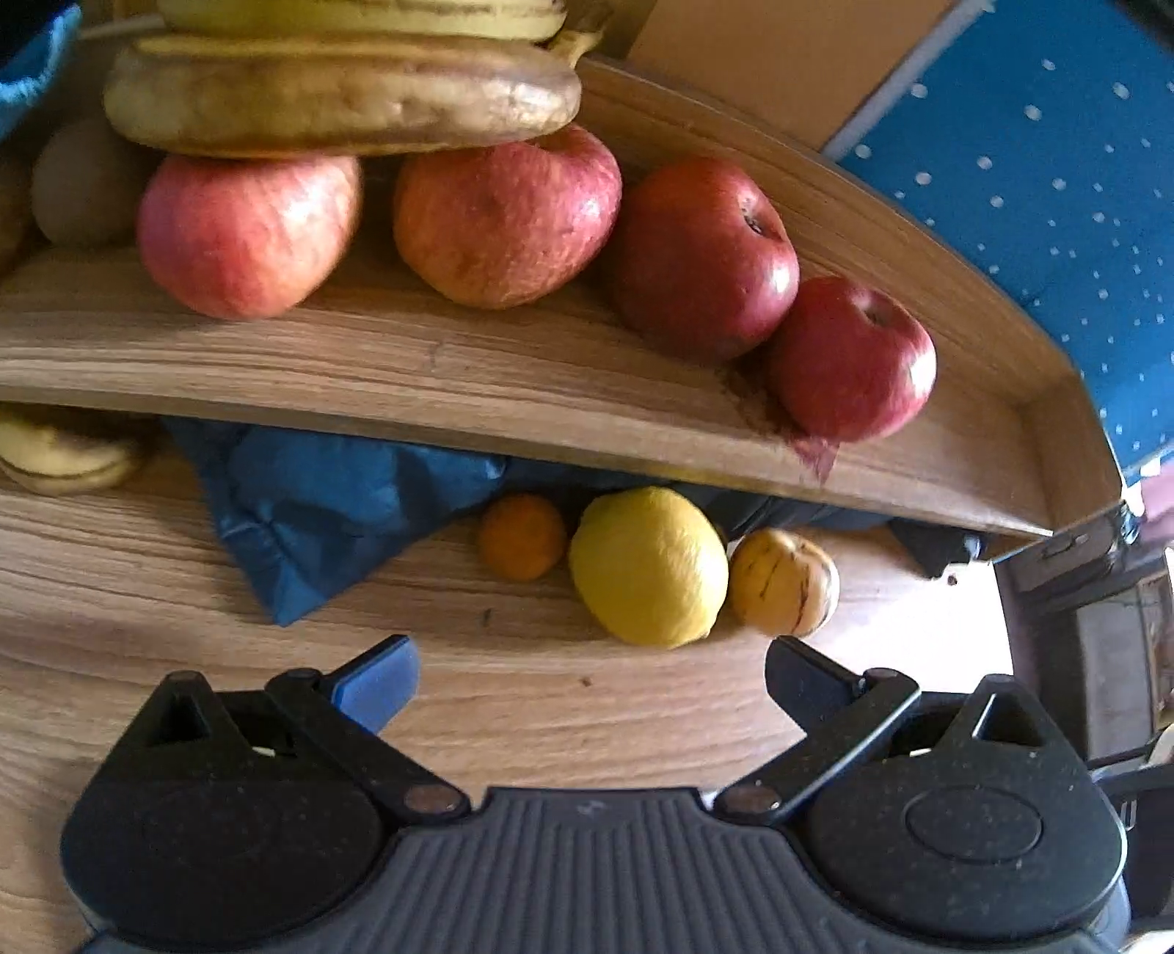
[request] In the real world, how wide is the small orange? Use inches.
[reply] About 1.3 in across.
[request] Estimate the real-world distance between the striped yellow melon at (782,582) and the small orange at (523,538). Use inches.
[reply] The distance is about 4.2 in.
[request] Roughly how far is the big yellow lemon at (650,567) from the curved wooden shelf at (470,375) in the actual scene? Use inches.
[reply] Roughly 3.4 in.
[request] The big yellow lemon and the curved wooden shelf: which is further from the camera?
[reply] Looks like the big yellow lemon.
